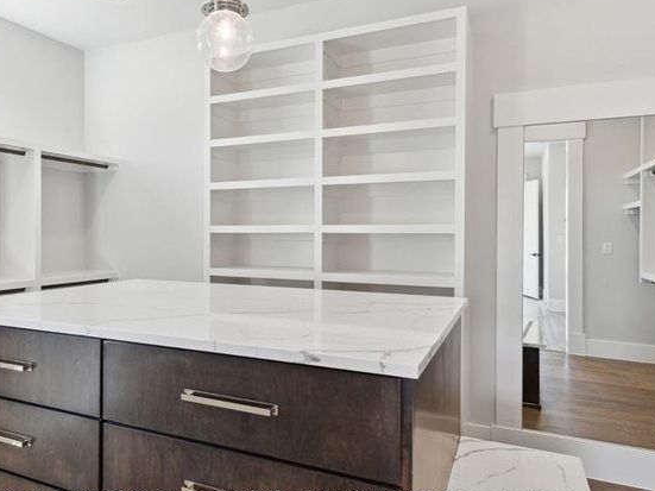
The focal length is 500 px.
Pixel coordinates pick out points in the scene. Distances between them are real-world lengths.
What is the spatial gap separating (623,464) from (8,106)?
4337 mm

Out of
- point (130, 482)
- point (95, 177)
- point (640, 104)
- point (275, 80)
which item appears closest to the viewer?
point (130, 482)

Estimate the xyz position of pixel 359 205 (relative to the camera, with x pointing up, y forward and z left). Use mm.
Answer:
(259, 3202, -188)

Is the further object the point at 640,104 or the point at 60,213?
the point at 60,213

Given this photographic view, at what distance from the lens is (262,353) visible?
1.04 metres

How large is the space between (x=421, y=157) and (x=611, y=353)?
4.80ft

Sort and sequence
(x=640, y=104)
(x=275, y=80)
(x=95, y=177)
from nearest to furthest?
(x=640, y=104)
(x=275, y=80)
(x=95, y=177)

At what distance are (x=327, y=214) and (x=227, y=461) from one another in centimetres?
205

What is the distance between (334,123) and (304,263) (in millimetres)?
933

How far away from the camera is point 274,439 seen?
1.06 meters

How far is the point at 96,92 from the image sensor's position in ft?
13.1

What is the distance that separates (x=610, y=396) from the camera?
2.84 m

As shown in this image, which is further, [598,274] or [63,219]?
[63,219]

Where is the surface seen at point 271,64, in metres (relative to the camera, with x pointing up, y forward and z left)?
(1.22, 3.31, 0.38)

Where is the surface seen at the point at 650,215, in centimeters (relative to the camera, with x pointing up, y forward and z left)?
(16, 273, -161)

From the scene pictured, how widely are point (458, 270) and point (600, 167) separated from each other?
924mm

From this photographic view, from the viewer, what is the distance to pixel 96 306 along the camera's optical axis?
1500 mm

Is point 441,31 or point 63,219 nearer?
point 441,31

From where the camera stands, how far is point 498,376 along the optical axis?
295 centimetres

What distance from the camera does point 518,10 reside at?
9.37 feet

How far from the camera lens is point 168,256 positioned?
3.74m

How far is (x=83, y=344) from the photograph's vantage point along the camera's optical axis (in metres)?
1.22

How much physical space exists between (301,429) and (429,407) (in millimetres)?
322
